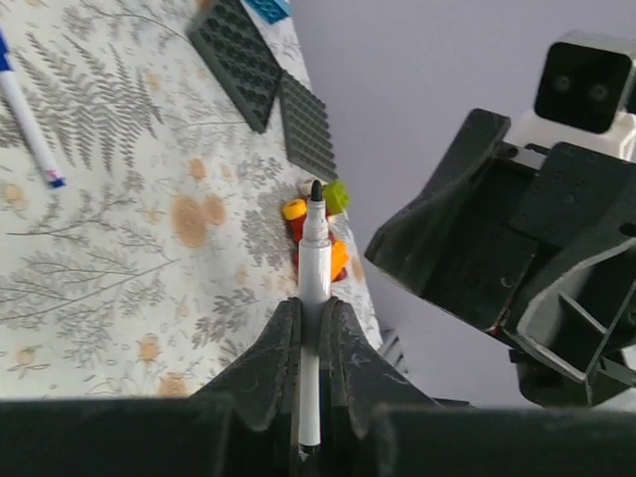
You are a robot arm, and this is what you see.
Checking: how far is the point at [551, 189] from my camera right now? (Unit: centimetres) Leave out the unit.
23.6
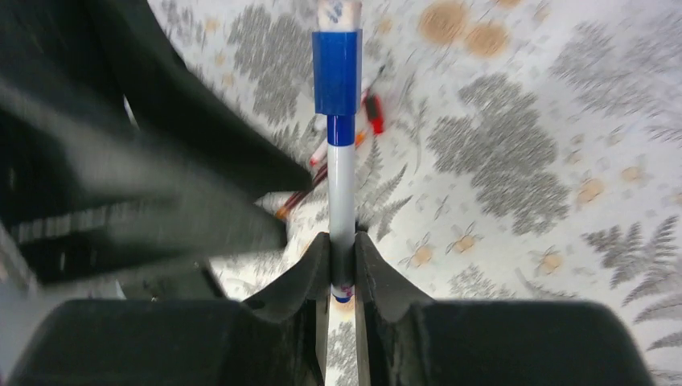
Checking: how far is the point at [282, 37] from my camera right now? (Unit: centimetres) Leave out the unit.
36.1
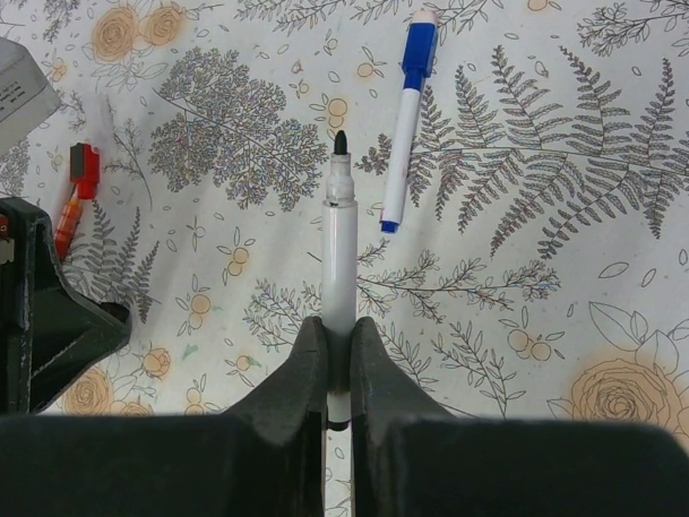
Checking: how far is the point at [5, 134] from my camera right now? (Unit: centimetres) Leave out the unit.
17.1
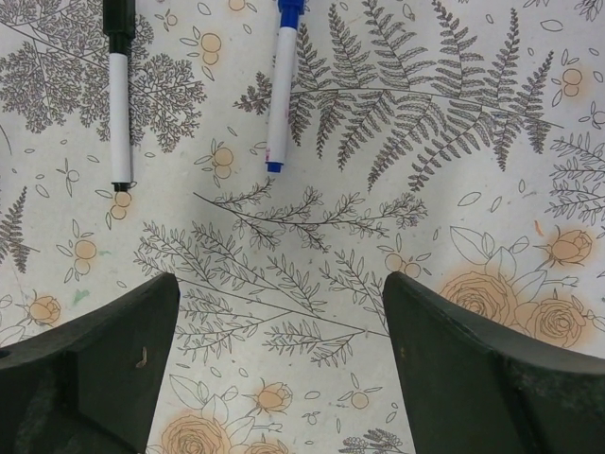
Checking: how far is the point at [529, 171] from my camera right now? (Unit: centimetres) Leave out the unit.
20.9
